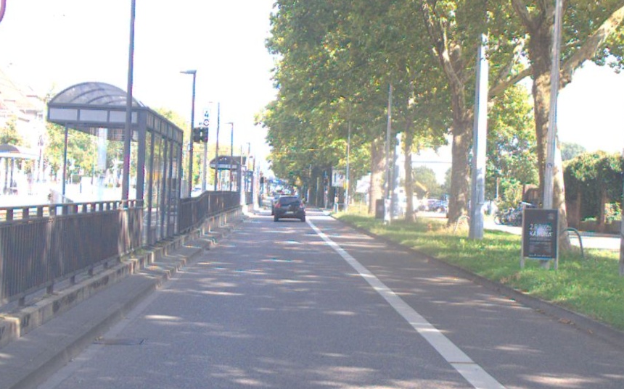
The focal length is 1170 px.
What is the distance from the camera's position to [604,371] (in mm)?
10622

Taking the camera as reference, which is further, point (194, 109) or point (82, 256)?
point (194, 109)

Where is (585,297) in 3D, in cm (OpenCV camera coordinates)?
(369, 133, 1601)

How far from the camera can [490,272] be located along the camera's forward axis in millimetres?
21458

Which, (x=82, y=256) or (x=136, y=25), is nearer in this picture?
(x=82, y=256)

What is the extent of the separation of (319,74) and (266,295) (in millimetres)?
42455

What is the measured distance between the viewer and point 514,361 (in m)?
11.2

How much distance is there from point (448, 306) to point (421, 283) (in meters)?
4.24

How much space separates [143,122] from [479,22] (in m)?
15.5

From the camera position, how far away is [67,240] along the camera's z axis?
1353cm

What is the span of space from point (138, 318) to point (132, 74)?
282 inches

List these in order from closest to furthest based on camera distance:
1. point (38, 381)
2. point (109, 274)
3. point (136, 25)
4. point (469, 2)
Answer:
1. point (38, 381)
2. point (109, 274)
3. point (136, 25)
4. point (469, 2)

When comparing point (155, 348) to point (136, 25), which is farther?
point (136, 25)

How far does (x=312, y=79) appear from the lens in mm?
59012

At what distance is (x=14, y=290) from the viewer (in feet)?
35.7

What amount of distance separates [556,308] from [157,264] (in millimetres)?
9414

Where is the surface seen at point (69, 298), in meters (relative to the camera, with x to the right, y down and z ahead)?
(-2.70, 1.11, 12.98)

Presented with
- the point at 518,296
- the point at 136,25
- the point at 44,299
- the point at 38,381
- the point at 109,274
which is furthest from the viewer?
the point at 136,25

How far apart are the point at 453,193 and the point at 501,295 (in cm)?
2635

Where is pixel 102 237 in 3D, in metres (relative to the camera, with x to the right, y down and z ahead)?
(-2.96, 0.58, 16.47)

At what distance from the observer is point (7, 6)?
10.3 m

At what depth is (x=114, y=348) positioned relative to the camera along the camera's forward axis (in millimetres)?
11801

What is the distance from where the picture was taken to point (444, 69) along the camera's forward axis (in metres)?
43.9
